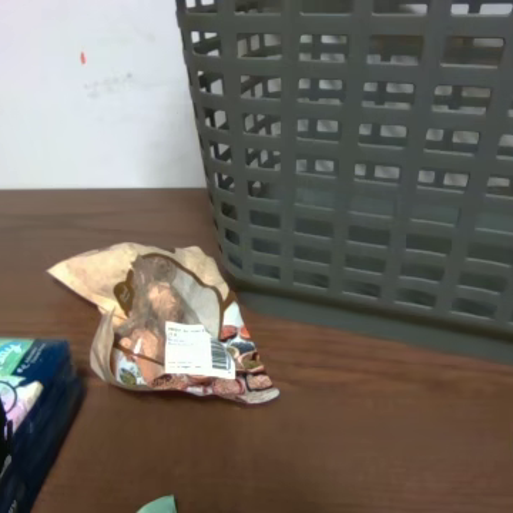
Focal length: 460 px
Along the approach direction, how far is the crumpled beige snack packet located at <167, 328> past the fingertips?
roughly 19.9cm
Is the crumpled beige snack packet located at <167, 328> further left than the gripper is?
yes
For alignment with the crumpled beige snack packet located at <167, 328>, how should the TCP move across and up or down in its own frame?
left: 4.2cm / down: 11.6cm
